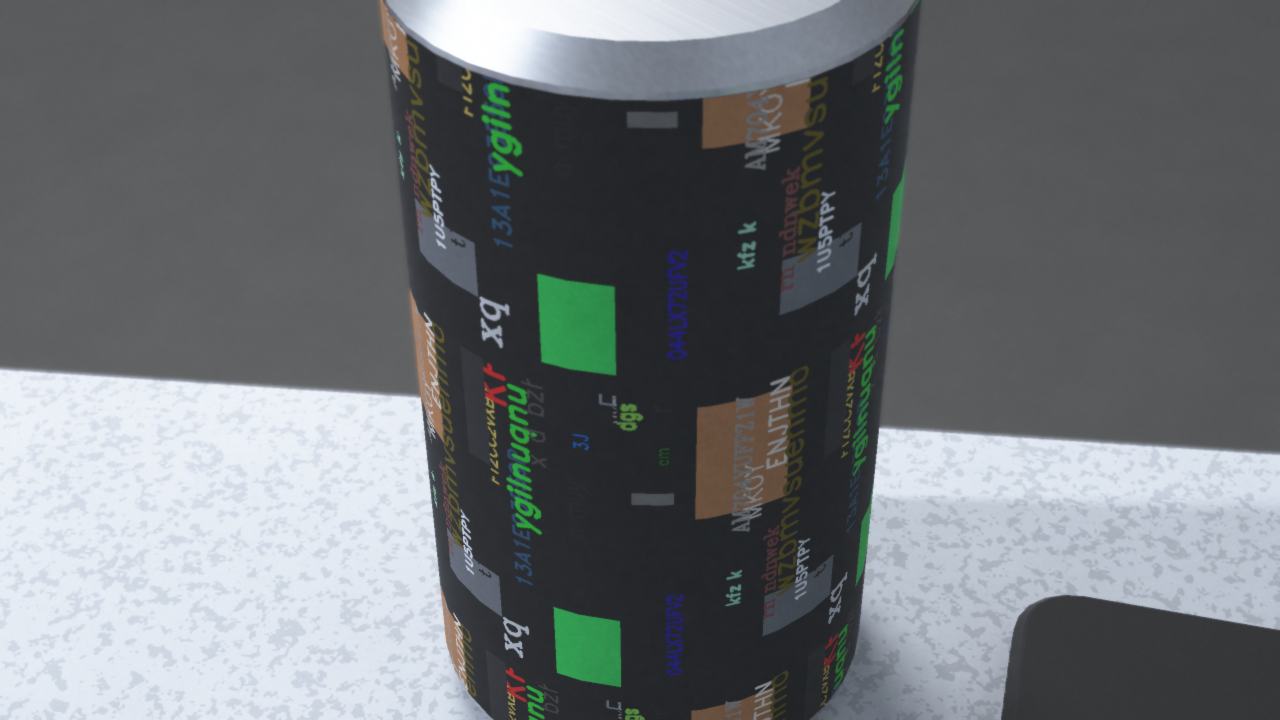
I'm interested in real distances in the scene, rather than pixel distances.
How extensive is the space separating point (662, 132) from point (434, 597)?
126mm

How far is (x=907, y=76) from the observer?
0.713ft

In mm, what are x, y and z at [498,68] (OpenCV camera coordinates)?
(-15, -32, 199)

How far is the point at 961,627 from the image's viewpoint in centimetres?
29.4

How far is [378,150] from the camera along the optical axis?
1573mm

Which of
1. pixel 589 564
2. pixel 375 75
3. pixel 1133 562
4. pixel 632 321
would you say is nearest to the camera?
pixel 632 321

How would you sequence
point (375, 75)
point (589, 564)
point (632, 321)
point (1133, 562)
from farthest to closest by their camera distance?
1. point (375, 75)
2. point (1133, 562)
3. point (589, 564)
4. point (632, 321)

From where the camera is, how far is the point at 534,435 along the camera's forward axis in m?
0.229

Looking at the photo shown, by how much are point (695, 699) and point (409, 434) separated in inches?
3.85

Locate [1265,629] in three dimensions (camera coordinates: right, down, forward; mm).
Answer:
(97, 42, 282)

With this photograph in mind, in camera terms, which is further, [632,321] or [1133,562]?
[1133,562]

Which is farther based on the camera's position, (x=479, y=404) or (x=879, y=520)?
(x=879, y=520)

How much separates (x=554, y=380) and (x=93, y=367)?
3.875 ft

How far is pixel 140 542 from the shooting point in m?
0.310

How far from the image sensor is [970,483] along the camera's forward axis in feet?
1.054

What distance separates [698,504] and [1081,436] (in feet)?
3.544

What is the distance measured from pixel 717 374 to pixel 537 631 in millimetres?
54

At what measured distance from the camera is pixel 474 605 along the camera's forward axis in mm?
260

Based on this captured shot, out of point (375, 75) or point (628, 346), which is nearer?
point (628, 346)

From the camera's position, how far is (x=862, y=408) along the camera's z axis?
243 millimetres

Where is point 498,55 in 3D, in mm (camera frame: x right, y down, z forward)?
(-16, -33, 199)

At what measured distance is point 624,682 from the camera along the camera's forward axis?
0.253 metres
